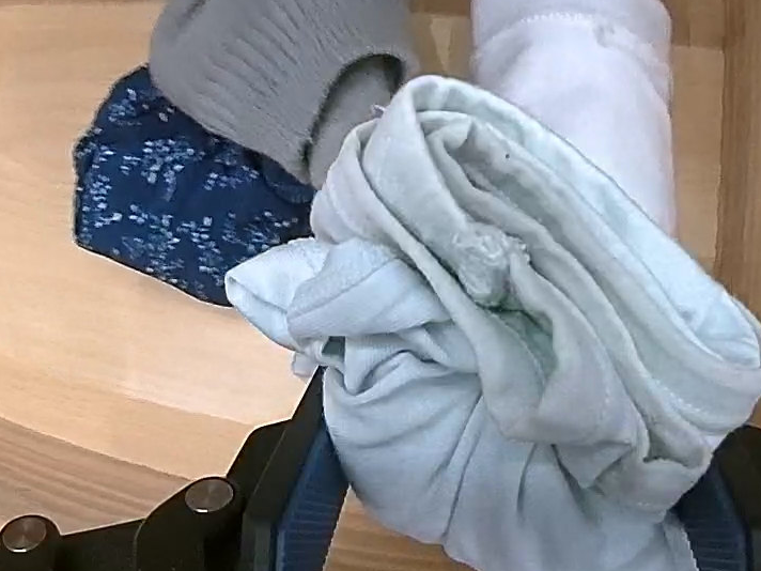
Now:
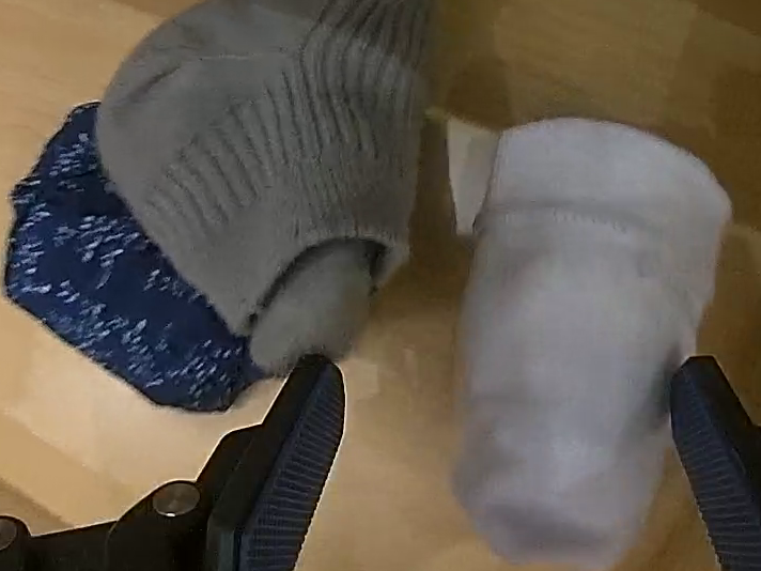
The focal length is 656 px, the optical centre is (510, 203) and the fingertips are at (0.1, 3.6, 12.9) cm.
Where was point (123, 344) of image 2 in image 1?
[192, 246]
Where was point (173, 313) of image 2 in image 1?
[234, 202]
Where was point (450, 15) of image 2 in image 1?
out of view
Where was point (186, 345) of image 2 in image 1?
[248, 227]
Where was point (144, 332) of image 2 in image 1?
[210, 228]
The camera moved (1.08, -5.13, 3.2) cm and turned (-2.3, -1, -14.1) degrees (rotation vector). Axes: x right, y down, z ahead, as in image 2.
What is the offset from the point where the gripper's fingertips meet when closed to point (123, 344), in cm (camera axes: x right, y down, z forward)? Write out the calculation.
Same point in image 1: (192, 246)
Lens distortion: too large to triangulate
Estimated depth ≈ 13.4 cm
Right of the camera ≈ -9.2 cm
Down from the camera ≈ 3.4 cm
Offset = (right, down, depth) − fingertips = (-9.2, 3.4, 13.4) − (0.1, 3.6, 12.9) = (-9.3, -0.2, 0.5) cm
If I closed now, would that point be between the fingertips? no
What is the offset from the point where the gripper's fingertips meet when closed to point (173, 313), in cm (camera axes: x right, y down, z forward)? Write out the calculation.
Same point in image 1: (234, 202)
Lens distortion: too large to triangulate
Estimated depth ≈ 13.5 cm
Right of the camera ≈ -7.7 cm
Down from the camera ≈ 2.5 cm
Offset = (right, down, depth) − fingertips = (-7.7, 2.5, 13.5) − (0.1, 3.6, 12.9) = (-7.8, -1.1, 0.6) cm
If I closed now, would that point be between the fingertips? no
